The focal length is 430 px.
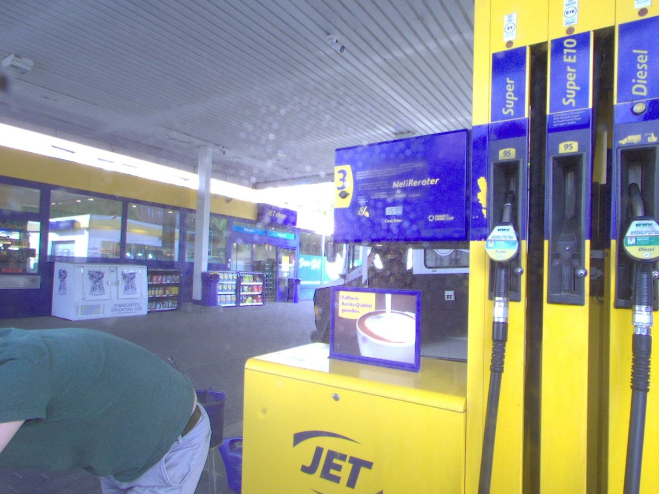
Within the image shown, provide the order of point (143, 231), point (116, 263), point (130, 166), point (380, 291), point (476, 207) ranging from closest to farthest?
point (476, 207) < point (380, 291) < point (116, 263) < point (143, 231) < point (130, 166)

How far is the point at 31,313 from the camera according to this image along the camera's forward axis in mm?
9441

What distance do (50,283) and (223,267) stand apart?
5.28 m

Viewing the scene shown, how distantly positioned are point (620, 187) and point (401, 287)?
4.66m

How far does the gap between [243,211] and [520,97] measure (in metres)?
13.9

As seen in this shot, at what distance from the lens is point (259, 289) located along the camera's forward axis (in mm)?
15000

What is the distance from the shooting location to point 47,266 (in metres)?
9.72

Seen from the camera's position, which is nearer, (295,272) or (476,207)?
(476,207)

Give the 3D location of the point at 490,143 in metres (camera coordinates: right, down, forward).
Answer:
(0.44, -0.27, 1.19)

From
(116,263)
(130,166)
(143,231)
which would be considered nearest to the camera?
(116,263)

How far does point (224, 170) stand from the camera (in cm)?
1553

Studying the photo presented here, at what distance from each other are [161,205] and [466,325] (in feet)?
31.9

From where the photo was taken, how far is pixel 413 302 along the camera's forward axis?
5873 millimetres

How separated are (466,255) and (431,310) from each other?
436 cm

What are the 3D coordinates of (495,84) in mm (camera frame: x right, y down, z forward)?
(451, -425, 1192)

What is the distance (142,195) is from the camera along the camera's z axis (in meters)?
11.6

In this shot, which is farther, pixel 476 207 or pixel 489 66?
pixel 476 207

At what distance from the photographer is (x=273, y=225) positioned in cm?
1634

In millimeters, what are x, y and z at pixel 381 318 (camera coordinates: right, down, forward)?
(735, 974, 6124)

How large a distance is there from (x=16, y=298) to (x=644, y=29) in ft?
36.7

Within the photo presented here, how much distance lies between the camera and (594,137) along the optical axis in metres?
1.14

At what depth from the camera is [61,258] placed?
9991 mm
